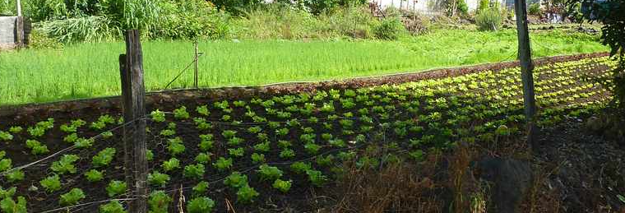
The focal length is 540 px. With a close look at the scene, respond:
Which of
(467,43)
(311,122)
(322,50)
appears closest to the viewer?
(311,122)

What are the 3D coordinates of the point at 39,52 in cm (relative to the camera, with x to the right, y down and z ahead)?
(-508, -101, 1039)

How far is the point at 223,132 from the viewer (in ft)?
19.1

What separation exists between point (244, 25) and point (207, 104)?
1001 centimetres

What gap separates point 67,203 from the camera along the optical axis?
159 inches

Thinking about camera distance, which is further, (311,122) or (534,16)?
(534,16)

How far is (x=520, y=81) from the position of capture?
1052 centimetres

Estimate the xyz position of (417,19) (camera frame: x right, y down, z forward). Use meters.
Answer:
(4.46, -3.71, 23.01)

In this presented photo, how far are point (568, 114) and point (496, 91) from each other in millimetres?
1663

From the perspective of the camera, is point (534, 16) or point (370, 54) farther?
point (534, 16)

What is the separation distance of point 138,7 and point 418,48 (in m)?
7.56

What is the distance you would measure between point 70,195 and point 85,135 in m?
1.90

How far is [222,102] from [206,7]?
9920 millimetres

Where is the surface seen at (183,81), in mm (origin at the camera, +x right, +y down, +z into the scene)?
(-1921, -380, 8255)

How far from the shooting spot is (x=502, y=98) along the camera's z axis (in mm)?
8834

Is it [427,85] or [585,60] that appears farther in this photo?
[585,60]

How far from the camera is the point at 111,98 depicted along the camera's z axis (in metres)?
6.99

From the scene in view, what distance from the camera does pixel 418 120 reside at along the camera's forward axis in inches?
260

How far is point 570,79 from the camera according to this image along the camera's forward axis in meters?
10.9

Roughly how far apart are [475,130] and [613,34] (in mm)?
1854

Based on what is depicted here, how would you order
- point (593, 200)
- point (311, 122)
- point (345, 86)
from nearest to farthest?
point (593, 200), point (311, 122), point (345, 86)

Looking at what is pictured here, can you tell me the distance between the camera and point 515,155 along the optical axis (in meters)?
4.85

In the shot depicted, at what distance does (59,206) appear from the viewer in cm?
405
